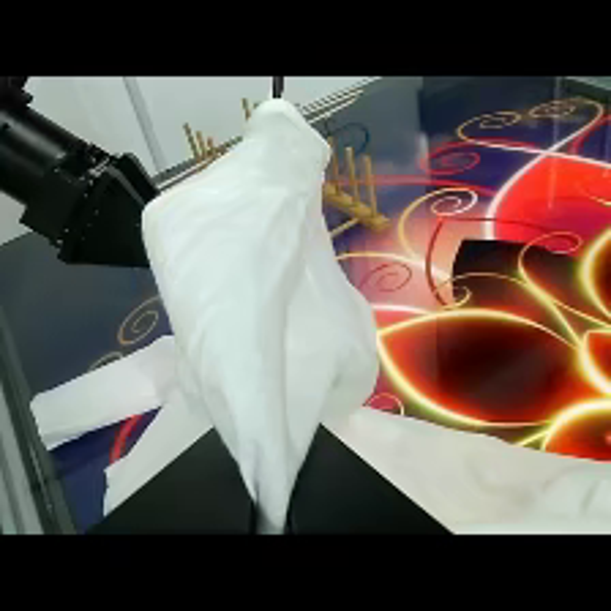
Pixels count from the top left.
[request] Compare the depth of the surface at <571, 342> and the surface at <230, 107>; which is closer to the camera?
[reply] The surface at <571, 342>.
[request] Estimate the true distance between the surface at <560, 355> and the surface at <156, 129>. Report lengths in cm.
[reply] 113.7cm.
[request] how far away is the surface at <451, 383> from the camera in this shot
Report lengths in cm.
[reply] 61.8cm.
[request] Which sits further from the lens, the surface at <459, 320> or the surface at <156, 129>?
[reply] The surface at <156, 129>.
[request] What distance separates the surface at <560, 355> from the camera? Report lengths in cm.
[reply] 61.2cm.
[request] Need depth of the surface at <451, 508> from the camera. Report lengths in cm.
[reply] 48.7cm.
